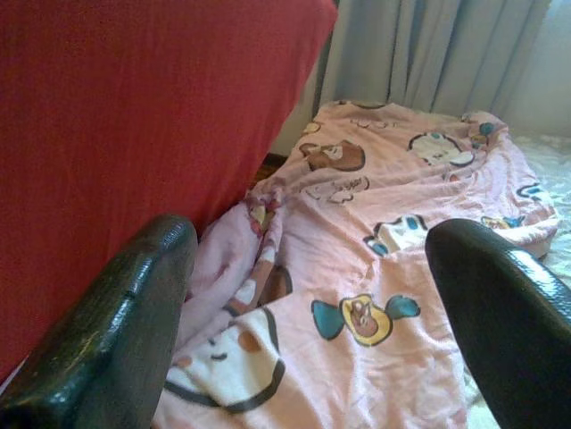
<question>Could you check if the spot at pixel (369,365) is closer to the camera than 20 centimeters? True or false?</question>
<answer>false</answer>
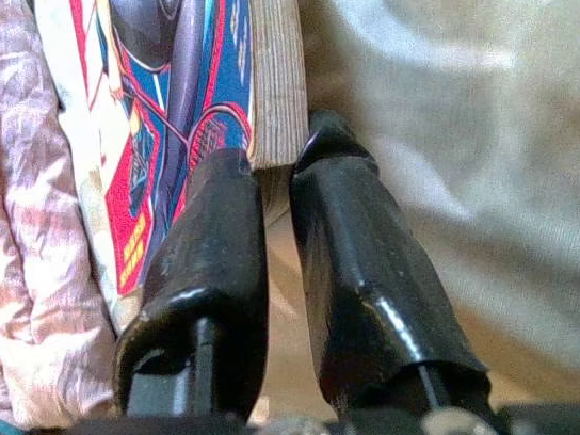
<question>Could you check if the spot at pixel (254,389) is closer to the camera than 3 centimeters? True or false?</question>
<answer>false</answer>
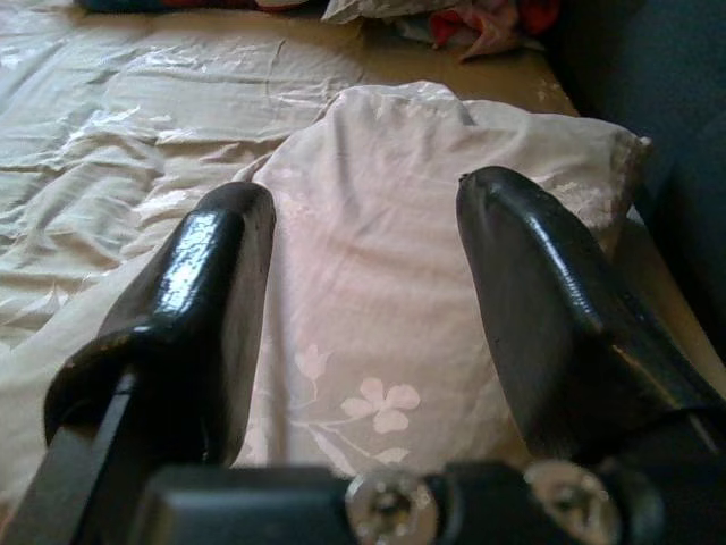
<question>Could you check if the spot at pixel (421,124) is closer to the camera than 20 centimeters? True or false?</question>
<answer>false</answer>
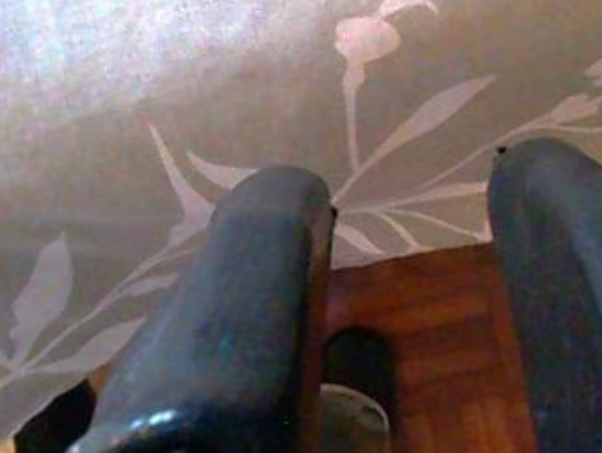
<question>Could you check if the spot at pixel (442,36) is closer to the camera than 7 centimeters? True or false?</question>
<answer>false</answer>
